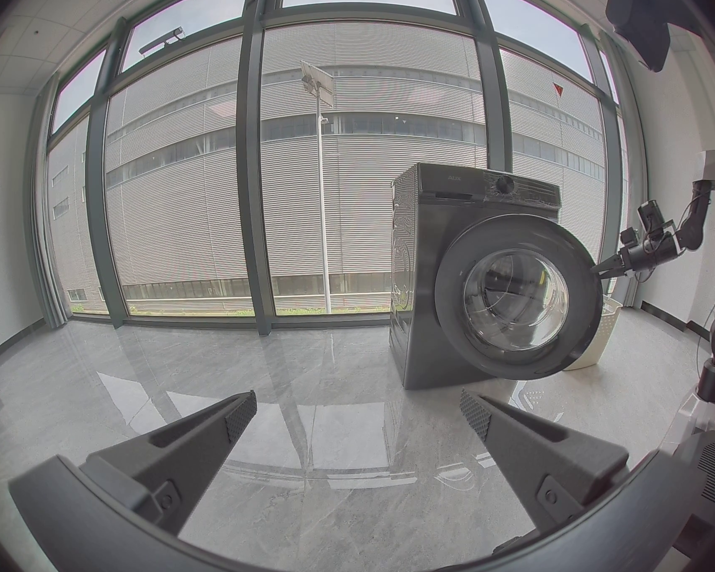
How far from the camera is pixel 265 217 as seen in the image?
3.944 ft

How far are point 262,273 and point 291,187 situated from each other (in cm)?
52.1

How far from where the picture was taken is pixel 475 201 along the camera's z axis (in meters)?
0.59

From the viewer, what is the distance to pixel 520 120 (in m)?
0.99

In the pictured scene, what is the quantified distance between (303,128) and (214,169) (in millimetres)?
590

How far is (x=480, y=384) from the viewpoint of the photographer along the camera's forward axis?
0.82 m

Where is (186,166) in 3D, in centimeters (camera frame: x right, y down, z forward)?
(-108.0, -75.8, 104.7)

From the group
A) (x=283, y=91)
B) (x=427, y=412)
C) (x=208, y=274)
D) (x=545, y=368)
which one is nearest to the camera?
(x=545, y=368)

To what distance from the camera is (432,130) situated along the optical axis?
1.08 meters

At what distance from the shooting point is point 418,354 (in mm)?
755

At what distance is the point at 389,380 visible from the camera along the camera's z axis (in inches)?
35.28

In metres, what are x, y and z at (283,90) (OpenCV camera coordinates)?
(-0.422, -1.141, 0.963)

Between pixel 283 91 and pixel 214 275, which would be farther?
pixel 214 275

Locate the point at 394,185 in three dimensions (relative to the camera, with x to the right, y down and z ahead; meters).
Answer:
(0.155, -0.419, 0.854)

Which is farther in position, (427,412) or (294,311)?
(294,311)

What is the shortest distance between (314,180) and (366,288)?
0.72m

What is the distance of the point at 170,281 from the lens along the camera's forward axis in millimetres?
1268

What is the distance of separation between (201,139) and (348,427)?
67.48 inches

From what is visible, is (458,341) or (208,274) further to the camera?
(208,274)

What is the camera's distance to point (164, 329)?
4.203 feet

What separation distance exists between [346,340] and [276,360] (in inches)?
15.73

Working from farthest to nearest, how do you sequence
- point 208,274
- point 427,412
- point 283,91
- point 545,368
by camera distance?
point 208,274, point 283,91, point 427,412, point 545,368

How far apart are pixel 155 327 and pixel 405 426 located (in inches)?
72.59
